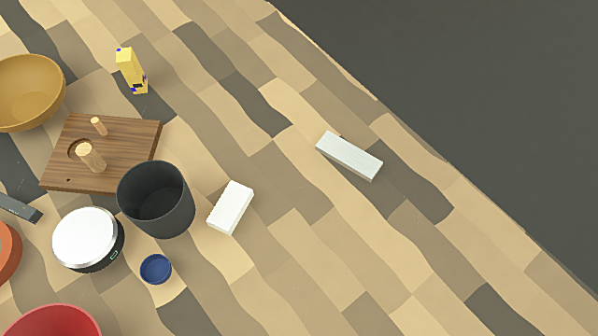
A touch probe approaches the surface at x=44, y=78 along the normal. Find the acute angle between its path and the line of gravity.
about 34 degrees
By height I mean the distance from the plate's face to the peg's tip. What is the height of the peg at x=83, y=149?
about 50 millimetres
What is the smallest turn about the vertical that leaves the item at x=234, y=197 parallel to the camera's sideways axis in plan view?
about 64 degrees
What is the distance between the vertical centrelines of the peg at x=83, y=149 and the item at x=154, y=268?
about 184 millimetres
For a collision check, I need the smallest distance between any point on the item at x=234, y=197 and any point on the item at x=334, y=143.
about 117 millimetres
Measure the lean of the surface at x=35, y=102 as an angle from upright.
about 90 degrees
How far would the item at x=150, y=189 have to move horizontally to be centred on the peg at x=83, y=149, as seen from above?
about 124 millimetres
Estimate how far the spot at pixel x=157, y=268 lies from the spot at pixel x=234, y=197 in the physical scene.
about 136 millimetres
